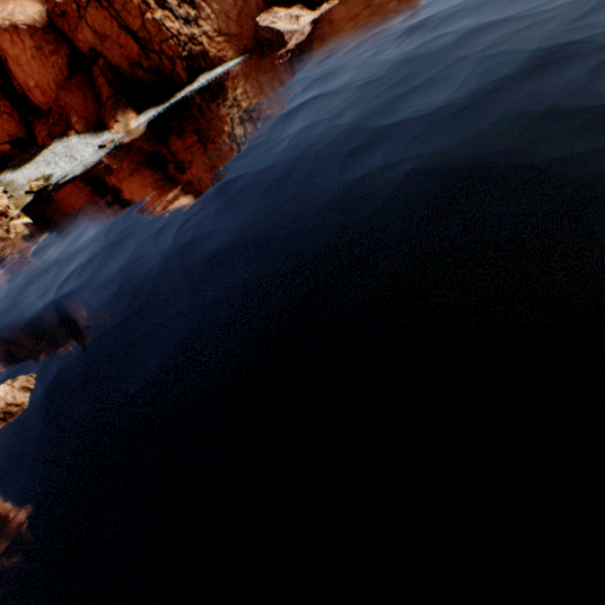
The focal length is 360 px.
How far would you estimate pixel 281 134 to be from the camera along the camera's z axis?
24.2m

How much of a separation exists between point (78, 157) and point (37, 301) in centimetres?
3407

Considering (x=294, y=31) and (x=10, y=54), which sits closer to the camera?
(x=294, y=31)

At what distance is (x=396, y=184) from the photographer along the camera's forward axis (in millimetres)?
14768

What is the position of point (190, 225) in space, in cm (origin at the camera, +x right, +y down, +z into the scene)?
(-621, -426, 2076)

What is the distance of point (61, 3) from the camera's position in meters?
48.1

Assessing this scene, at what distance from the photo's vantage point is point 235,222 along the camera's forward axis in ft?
61.0

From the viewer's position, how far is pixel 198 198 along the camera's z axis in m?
22.9

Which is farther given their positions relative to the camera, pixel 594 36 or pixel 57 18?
pixel 57 18

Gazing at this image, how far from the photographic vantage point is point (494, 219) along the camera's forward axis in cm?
1116

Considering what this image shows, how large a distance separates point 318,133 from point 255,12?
38318 mm

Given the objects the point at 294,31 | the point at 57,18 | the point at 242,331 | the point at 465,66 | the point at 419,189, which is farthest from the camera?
the point at 57,18

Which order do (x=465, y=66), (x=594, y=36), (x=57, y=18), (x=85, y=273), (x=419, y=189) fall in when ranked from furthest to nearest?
1. (x=57, y=18)
2. (x=85, y=273)
3. (x=465, y=66)
4. (x=594, y=36)
5. (x=419, y=189)

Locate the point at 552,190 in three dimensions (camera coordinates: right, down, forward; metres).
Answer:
(7.71, -3.44, 10.93)

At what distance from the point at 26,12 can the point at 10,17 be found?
230cm

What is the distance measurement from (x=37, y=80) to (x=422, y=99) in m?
57.7

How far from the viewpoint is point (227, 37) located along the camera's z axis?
49.3m

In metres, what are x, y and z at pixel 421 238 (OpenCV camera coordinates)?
(4.00, -2.11, 12.01)

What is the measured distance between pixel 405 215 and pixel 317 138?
34.9 ft

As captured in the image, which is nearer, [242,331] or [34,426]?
[242,331]

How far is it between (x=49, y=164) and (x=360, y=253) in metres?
53.9

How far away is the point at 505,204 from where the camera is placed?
11398 mm

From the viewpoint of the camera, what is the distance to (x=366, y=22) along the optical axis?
113ft
